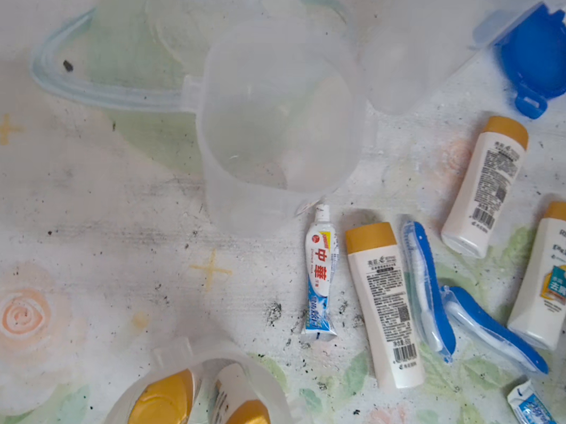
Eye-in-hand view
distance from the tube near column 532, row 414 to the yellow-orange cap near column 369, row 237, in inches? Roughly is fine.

8

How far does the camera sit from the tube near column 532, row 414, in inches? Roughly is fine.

12

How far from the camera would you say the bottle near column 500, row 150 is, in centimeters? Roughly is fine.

31

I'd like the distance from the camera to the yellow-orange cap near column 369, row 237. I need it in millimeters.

279

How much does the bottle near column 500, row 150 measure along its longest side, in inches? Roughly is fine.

5

